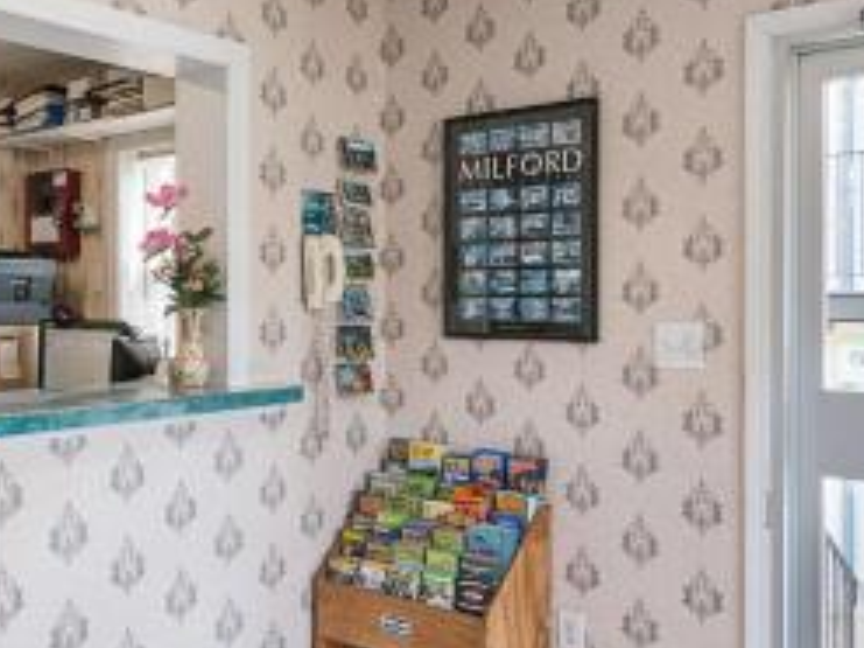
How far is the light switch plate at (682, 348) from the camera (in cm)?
249.1
